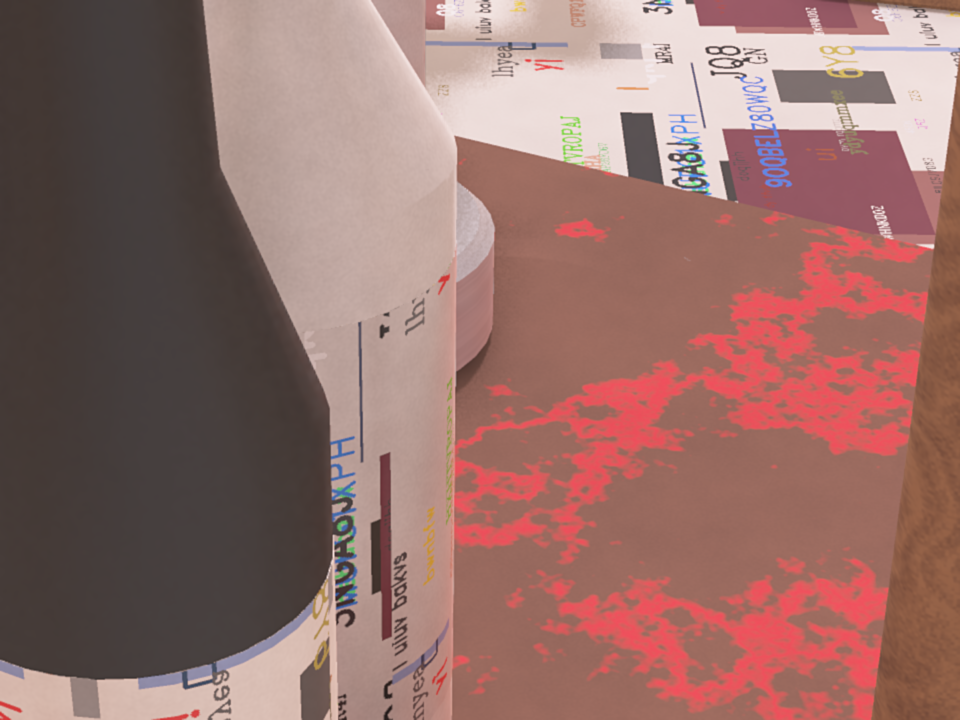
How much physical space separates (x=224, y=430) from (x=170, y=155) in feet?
0.125

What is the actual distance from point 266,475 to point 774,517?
261 mm

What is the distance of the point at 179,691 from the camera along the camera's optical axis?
0.312m

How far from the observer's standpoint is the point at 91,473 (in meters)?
0.296

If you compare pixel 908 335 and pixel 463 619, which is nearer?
pixel 463 619

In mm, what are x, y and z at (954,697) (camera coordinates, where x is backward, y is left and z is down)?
(-378, -80, 57)

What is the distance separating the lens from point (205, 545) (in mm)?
302

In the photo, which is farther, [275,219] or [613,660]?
[613,660]

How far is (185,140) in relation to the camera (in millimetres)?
290

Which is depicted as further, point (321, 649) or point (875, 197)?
point (875, 197)

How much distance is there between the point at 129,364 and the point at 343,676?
0.152 metres

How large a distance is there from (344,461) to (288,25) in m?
0.080

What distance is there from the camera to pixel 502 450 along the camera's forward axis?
56.9 cm

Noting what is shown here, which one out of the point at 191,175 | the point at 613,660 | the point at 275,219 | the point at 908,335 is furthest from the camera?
the point at 908,335

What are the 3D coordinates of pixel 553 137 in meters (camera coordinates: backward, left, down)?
(-0.729, -0.024, -0.072)

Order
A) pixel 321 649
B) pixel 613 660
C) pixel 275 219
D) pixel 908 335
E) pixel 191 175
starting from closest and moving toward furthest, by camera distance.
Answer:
pixel 191 175 → pixel 321 649 → pixel 275 219 → pixel 613 660 → pixel 908 335

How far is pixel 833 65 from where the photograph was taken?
2.565 feet

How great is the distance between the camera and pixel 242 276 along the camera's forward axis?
0.996 ft

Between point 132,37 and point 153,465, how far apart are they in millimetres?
57

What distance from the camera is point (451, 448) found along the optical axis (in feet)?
1.428

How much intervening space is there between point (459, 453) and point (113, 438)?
277mm

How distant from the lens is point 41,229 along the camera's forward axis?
0.952 ft

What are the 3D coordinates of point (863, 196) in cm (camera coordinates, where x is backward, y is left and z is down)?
(-69.5, -11.9, -5.1)
